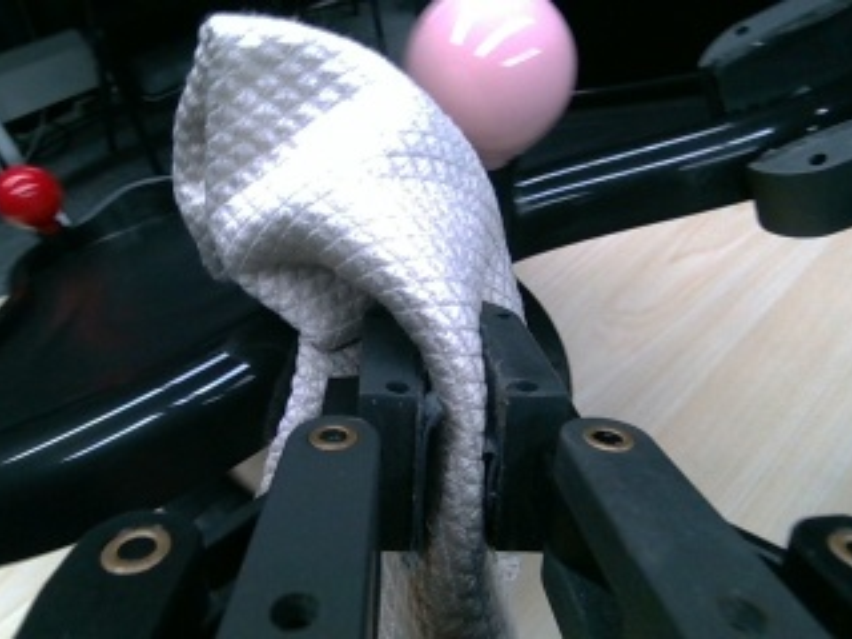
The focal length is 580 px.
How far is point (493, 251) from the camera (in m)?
0.106
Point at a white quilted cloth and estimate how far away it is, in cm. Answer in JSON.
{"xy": [336, 201], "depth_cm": 8.6}
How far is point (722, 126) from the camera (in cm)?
13.8
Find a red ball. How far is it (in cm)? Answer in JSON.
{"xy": [27, 193], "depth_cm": 28.3}
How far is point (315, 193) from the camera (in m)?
0.087
